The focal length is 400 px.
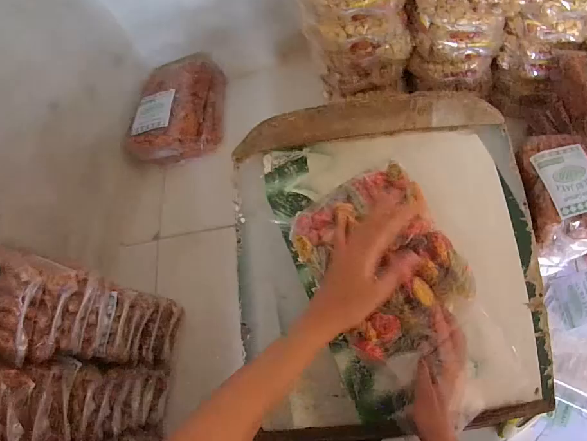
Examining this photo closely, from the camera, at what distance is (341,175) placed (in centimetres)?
53.2

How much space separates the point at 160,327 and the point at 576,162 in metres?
0.714

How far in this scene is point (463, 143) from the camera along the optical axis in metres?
0.503

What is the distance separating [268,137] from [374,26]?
23.5 centimetres

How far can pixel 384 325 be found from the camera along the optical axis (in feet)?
1.348

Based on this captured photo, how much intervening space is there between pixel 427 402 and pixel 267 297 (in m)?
0.233

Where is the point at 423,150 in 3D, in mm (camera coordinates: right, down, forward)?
(176, -100, 515)

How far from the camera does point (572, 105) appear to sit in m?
0.522

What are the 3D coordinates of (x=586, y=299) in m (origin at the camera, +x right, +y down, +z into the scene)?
(0.518, 0.117, 0.546)

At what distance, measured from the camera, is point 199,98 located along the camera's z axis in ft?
2.621

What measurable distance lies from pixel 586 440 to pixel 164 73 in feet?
3.682

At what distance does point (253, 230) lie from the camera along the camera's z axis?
527mm

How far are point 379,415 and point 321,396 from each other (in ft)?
0.245

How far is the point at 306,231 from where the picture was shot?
1.546 feet

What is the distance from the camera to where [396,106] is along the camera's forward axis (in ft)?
1.579

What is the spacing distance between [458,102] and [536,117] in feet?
0.928

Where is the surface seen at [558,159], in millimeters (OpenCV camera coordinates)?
(363, -100, 456)

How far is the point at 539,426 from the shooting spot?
0.488 meters
